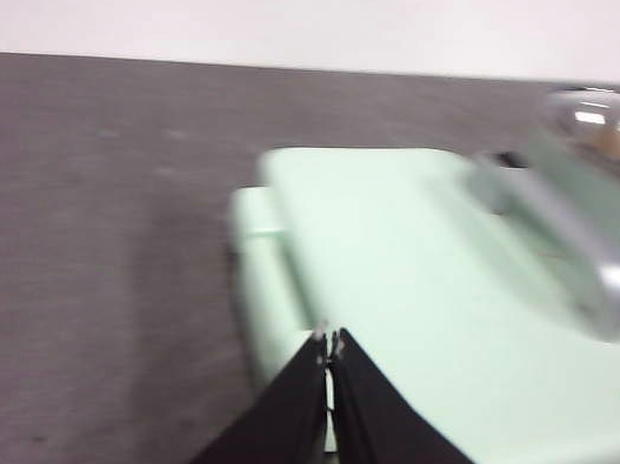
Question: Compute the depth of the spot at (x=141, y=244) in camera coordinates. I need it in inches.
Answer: 16.2 inches

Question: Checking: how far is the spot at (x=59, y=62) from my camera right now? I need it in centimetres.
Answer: 64.8 centimetres

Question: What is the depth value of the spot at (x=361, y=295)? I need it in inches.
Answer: 10.7 inches

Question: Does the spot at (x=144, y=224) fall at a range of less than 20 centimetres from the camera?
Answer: No

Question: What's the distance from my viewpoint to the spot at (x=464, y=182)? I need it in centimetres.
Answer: 37.1 centimetres

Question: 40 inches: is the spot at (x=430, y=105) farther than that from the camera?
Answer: No

